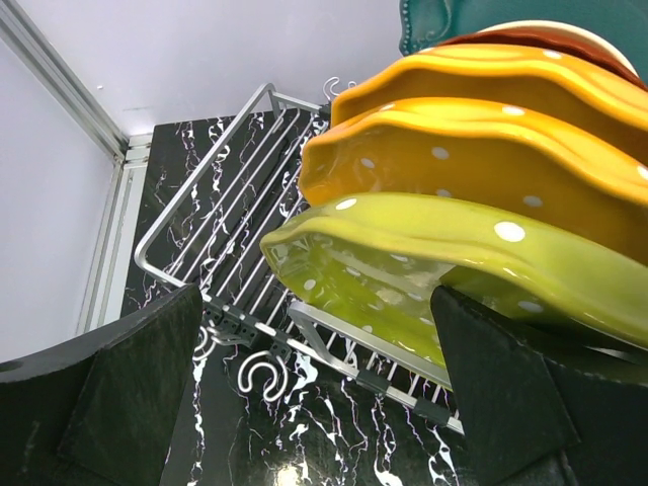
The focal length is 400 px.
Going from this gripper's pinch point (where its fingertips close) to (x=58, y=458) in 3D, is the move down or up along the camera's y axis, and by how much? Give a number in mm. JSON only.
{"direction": "down", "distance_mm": 18}

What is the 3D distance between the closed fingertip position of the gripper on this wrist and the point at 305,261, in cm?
3.0

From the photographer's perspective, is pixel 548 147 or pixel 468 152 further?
pixel 468 152

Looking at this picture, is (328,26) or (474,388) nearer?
(474,388)

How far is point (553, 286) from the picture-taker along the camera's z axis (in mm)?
87

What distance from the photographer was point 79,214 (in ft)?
1.882

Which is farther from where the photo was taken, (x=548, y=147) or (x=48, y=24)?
(x=48, y=24)

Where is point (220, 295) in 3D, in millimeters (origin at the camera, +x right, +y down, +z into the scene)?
(-134, 62, 503)

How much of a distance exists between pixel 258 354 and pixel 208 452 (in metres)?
0.115

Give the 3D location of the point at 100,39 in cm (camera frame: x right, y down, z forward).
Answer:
(-29.3, -27.0, 50.9)

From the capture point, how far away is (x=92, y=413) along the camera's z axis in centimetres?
7.7

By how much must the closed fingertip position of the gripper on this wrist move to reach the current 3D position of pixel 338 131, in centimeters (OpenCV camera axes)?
(0.8, -7.0, 2.3)

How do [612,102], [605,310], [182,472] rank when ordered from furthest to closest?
[182,472] > [612,102] > [605,310]

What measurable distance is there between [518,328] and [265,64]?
1.817ft

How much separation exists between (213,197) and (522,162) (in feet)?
1.626

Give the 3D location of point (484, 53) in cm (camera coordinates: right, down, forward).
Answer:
(6.1, -7.4, 14.9)

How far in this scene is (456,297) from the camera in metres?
0.128

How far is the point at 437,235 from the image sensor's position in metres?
0.099

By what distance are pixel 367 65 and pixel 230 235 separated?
1.029ft

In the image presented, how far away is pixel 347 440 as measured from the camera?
1.359ft

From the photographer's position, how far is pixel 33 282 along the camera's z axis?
1.576 ft

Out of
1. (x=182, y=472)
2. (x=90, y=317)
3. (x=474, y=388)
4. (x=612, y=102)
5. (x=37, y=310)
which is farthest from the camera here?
(x=90, y=317)

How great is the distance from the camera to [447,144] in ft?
0.477

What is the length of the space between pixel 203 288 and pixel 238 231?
9.0 cm

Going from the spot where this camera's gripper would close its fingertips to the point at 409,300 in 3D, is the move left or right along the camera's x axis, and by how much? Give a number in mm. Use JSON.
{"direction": "right", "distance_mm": 36}

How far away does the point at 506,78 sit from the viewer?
142 millimetres

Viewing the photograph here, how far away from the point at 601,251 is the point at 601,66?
13.1 cm
